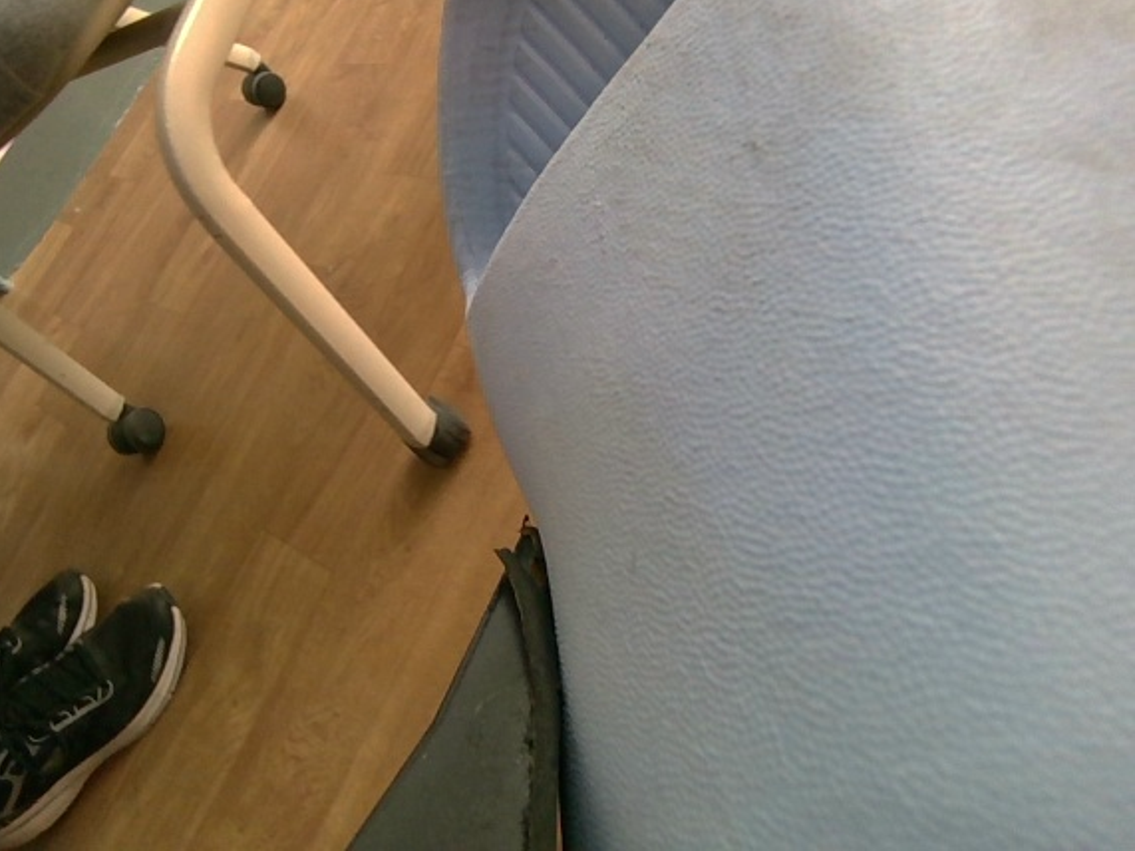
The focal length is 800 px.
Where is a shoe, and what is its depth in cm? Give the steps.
Position in the image: (46, 730)
Opposite edges: (22, 680), (102, 760)
Apparent span = sqrt((102 - 22)^2 + (760 - 680)^2) = 113 px
True span: about 10.3 cm
Distance from the camera = focal length * true span / apparent span = 800 * 10.3 / 113 = 72.9 cm
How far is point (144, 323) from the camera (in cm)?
105.5
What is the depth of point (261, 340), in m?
0.907
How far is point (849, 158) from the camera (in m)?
0.061
